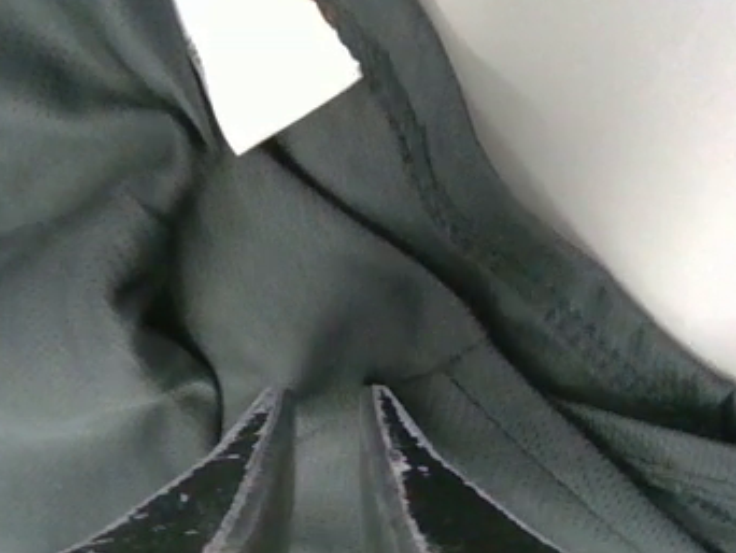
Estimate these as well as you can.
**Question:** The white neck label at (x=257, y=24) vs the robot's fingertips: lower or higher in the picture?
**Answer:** higher

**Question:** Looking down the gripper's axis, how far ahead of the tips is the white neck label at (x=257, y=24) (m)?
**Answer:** 0.034

